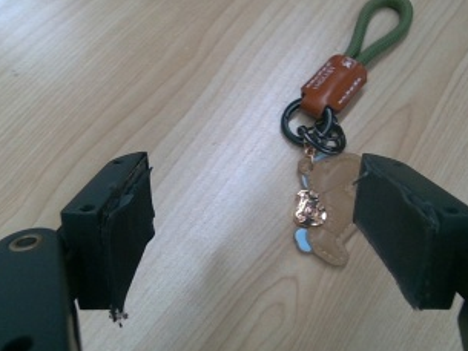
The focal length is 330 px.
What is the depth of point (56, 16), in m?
0.226
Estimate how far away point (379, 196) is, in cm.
9.5
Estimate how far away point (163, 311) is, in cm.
15.7
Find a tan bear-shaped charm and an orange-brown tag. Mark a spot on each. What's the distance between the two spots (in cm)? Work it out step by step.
Tan bear-shaped charm: at (329, 175), depth ≈ 17.0 cm
Orange-brown tag: at (329, 91), depth ≈ 17.8 cm
Gap in the image plane ≈ 4.5 cm
Depth gap = 17.8 - 17.0 = 0.8 cm
Distance = sqrt(gap in the image plane^2 + depth gap^2) = sqrt(4.5^2 + 0.8^2) = 4.6 cm
